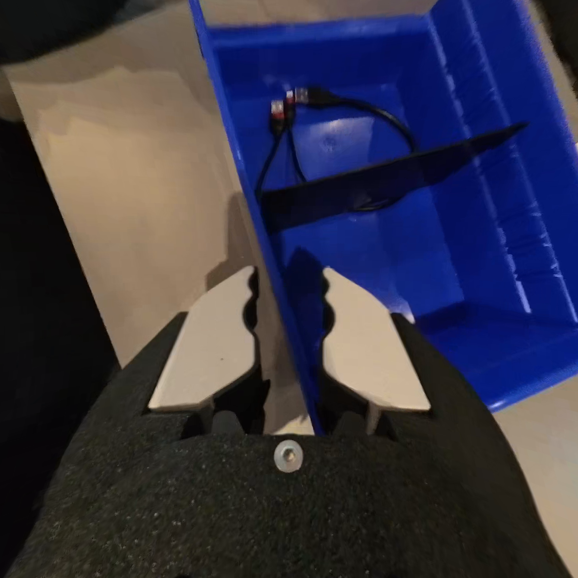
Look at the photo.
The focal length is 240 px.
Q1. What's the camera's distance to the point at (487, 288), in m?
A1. About 0.221m from the camera.

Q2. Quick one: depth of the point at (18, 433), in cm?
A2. Close to 14.9cm.

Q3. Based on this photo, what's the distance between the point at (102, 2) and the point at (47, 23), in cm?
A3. 4.7cm or so.

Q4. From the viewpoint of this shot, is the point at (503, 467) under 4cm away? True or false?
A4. False

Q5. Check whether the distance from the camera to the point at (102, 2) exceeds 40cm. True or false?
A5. False

